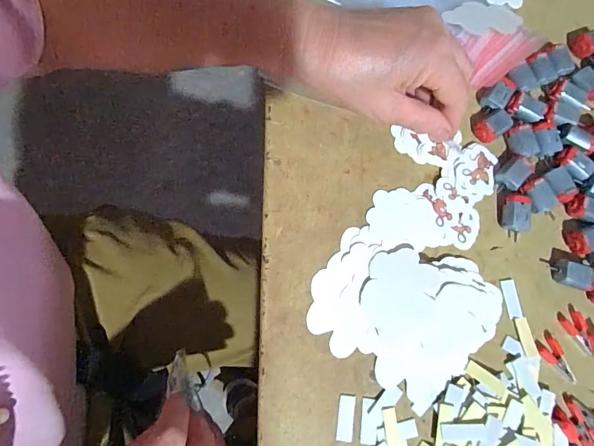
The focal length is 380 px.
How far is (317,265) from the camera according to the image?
294 mm

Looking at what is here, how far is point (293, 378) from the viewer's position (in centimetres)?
27.3

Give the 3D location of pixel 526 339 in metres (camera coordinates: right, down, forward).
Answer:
(0.172, 0.087, 0.286)

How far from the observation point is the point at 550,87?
0.333 m

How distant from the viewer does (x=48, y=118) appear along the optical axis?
106.5cm

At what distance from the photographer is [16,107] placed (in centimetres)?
104.7

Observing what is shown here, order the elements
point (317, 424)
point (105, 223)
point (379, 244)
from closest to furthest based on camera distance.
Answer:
1. point (317, 424)
2. point (379, 244)
3. point (105, 223)

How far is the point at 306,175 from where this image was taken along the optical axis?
0.309m

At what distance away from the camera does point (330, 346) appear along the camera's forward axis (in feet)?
0.918

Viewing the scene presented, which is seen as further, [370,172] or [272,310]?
[370,172]

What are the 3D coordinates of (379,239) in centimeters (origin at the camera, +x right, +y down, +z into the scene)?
(6.4, 1.3, 29.8)

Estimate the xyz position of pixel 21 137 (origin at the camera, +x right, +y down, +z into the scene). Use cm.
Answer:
(-73.7, -22.8, 103.8)

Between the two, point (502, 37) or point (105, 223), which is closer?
point (502, 37)

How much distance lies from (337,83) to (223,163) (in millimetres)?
903

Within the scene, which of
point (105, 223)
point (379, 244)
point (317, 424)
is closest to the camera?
point (317, 424)

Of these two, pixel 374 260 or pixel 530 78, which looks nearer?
pixel 374 260

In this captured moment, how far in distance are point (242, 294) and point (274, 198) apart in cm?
12.6

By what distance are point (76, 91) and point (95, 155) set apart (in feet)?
0.646

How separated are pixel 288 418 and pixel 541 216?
0.833 feet

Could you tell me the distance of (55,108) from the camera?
107.4 centimetres

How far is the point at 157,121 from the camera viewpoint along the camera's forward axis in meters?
1.140

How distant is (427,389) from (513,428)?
6.0cm

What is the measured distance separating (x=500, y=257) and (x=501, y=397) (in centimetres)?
10.2
